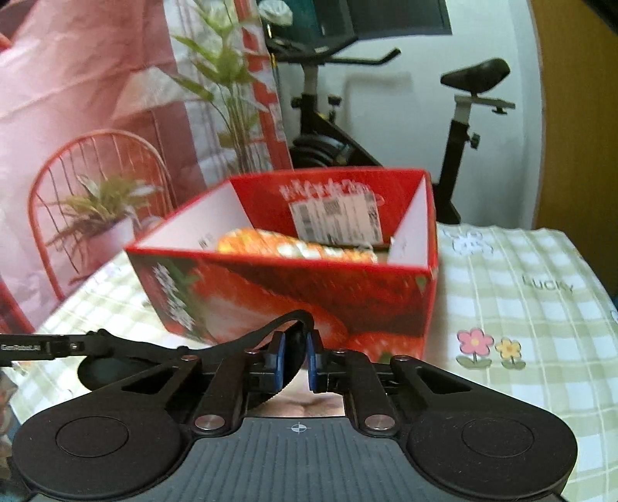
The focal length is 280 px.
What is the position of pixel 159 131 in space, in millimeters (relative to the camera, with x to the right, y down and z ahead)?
(-372, -380, 666)

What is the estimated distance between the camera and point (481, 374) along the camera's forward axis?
216 millimetres

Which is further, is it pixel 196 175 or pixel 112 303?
pixel 196 175

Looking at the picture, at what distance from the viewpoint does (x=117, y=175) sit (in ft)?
1.997

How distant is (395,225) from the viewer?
14.97 inches

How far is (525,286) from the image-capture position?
0.954 feet

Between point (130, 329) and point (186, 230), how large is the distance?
170 millimetres

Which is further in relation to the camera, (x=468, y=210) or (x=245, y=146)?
(x=468, y=210)

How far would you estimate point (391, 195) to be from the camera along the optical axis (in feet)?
1.180

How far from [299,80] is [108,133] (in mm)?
834

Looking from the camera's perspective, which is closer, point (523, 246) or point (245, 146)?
point (523, 246)

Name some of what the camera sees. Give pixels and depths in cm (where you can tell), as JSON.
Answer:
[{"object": "exercise bike", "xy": [350, 149], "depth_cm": 102.8}, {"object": "mask", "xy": [296, 348]}, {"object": "red wire chair", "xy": [37, 199]}, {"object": "open box", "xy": [309, 294], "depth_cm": 20.6}]

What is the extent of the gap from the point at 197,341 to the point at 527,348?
1.228ft

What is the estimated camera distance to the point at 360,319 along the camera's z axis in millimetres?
201

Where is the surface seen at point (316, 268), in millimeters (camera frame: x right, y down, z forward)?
(14, -1, 190)

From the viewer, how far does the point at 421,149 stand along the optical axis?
1.094 m

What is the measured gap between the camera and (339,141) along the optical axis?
1041mm

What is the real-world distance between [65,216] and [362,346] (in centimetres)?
70.2
